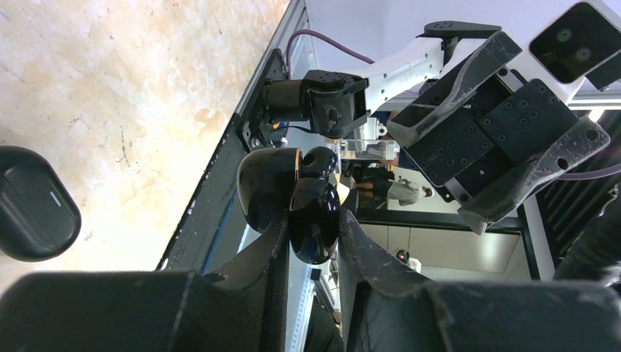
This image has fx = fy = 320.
Q: What's the distance to the surface at (x=308, y=107) from the camera position? Answer in a sentence.
A: That's 459 mm.
Q: Tell me the distance between the camera and the surface at (x=29, y=149). Tell me briefly.
A: About 167 mm.
Q: Range to the surface at (x=162, y=300)? Answer in a sentence.
A: I'd estimate 32 mm.
